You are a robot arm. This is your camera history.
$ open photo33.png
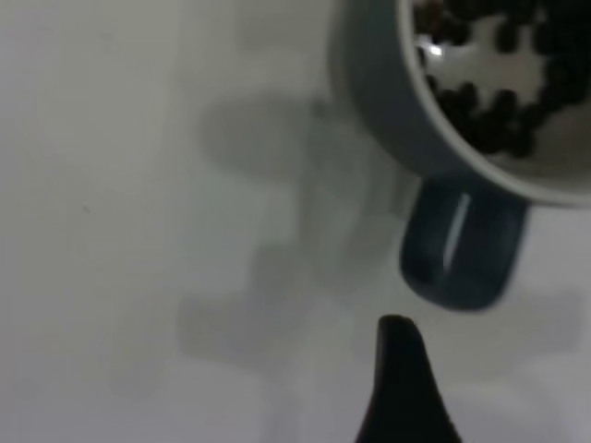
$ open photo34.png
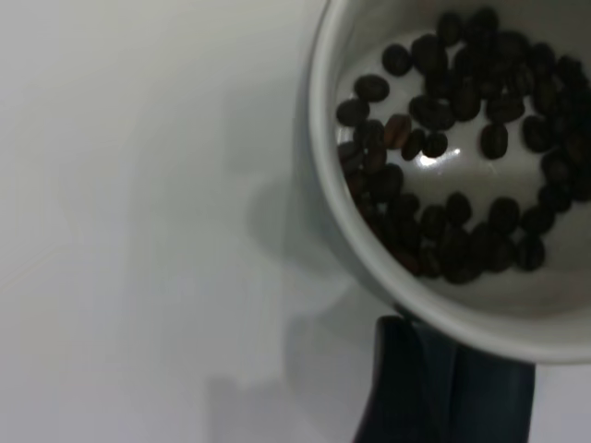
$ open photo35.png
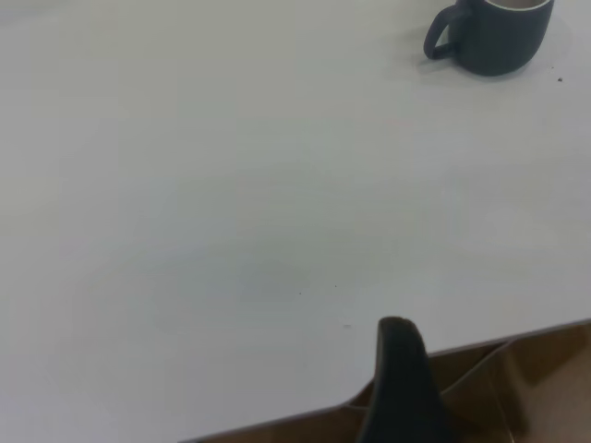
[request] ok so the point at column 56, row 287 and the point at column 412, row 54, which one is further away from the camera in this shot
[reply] The point at column 412, row 54.
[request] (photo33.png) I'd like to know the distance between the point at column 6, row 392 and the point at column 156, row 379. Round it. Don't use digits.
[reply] Six centimetres.
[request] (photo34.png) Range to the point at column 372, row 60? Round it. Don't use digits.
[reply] Nineteen centimetres.
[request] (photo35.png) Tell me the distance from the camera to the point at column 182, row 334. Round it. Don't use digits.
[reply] Forty-seven centimetres.
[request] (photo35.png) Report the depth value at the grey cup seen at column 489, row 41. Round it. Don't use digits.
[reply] Fifty-four centimetres.
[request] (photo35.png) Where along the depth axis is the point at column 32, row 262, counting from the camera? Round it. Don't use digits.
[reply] Fifty centimetres.
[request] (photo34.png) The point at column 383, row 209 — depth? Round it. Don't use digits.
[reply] Nineteen centimetres.
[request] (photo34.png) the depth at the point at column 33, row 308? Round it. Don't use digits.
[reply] Twenty centimetres.
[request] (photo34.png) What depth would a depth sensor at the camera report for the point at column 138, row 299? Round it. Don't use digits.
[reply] Twenty centimetres.
